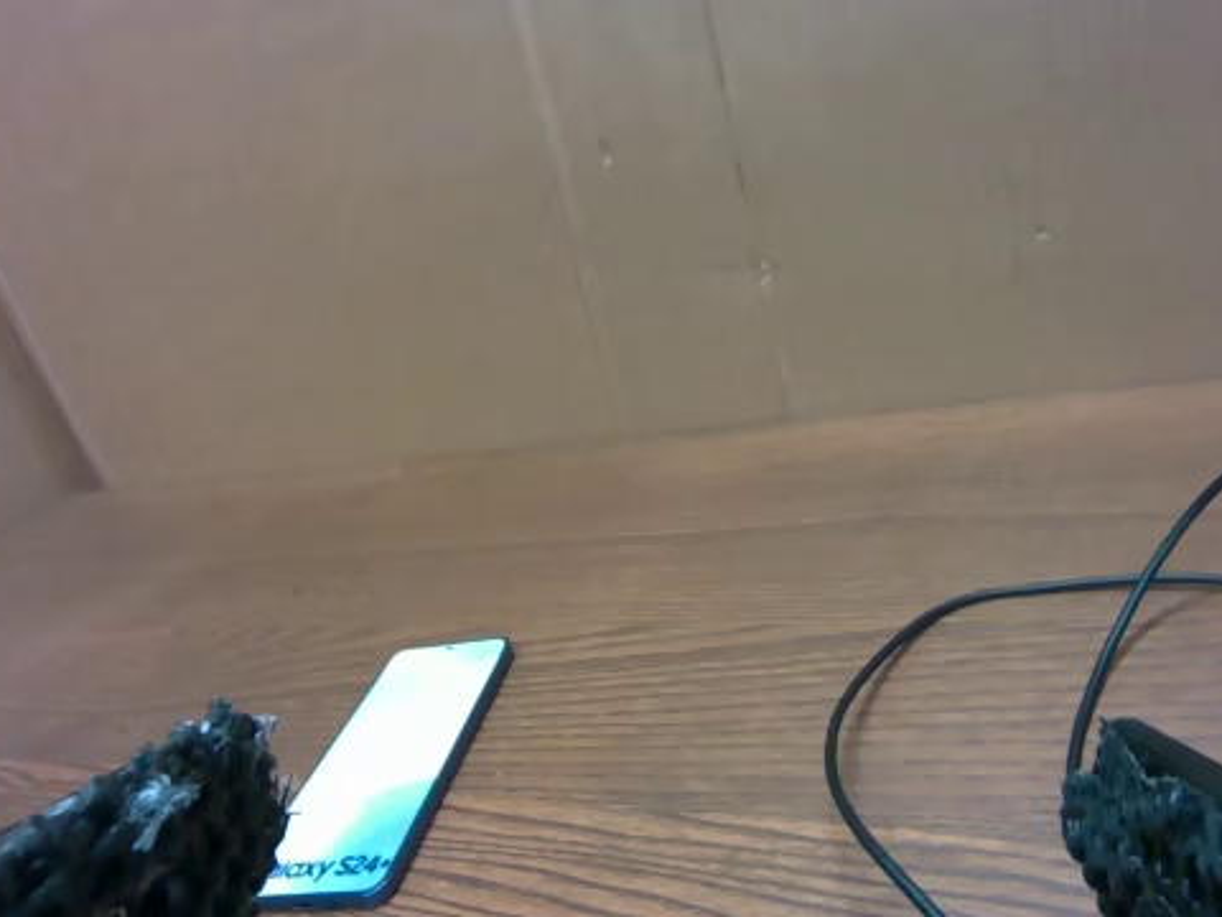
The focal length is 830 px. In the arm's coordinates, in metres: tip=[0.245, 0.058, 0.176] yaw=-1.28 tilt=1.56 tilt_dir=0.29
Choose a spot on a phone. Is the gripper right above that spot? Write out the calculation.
Phone: pixel (380, 780)
Going straight down, the gripper lands: below the picture
Gap right in the picture ≈ -0.195 m
Gap up in the picture ≈ 0.210 m
Picture right, in the arm's axes = (cos(yaw), sin(yaw)) = (cos(-1.28), sin(-1.28)) = (0.287, -0.958)
Picture up, in the arm's axes = (-sin(yaw), cos(yaw)) = (0.958, 0.287)
Move = gap right × picture right + gap up × picture up = -0.195 × (0.287, -0.958) + 0.210 × (0.958, 0.287) = (0.145, 0.247) m
Target = tip + move = (0.245, 0.058) + (0.145, 0.247) = (0.390, 0.305) m
Length of the move = √(0.145² + 0.247²) = 0.286 m
Lined up (within 0.02 m)? 0.286 ≥ 0.02, so no
